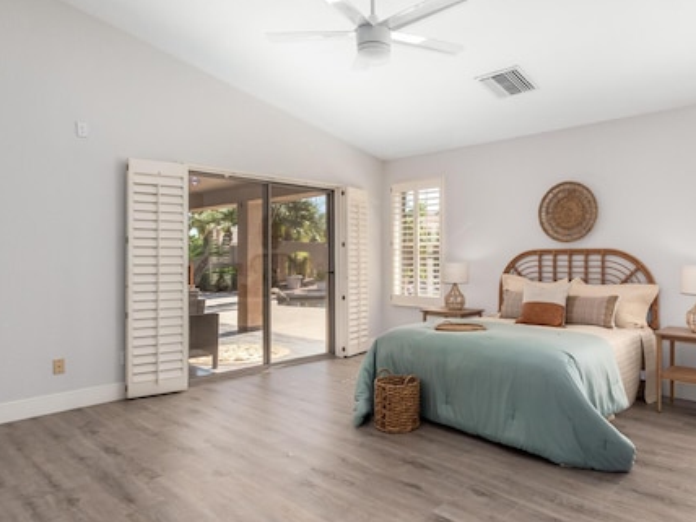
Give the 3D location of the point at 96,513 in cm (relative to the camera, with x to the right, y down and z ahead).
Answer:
(-122, 124, 277)

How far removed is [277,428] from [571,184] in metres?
3.58

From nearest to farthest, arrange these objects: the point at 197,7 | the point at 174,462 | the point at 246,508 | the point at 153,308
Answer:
the point at 246,508
the point at 174,462
the point at 197,7
the point at 153,308

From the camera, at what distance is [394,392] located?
366cm

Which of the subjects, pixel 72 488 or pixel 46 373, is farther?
pixel 46 373

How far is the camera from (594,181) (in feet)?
15.6

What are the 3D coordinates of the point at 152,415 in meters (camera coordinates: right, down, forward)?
(-1.54, 1.23, 4.38)

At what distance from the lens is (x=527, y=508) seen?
252cm

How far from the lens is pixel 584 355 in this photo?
3268 millimetres

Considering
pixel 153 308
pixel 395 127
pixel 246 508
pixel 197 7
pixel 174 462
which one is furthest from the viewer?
pixel 395 127

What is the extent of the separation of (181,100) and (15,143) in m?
1.44

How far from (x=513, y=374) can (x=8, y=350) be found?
386cm

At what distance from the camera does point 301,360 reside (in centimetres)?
617

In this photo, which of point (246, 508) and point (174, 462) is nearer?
point (246, 508)

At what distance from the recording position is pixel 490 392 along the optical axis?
3.35 meters

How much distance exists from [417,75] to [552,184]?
188 centimetres

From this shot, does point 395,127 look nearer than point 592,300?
No

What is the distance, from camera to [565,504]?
2528mm

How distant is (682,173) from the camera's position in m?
4.11

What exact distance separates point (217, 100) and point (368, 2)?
2.39 meters

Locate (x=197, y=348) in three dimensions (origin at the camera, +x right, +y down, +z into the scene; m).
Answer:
(-1.48, 0.87, 5.38)

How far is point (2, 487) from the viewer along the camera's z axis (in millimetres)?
3165

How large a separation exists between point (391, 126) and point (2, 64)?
139 inches
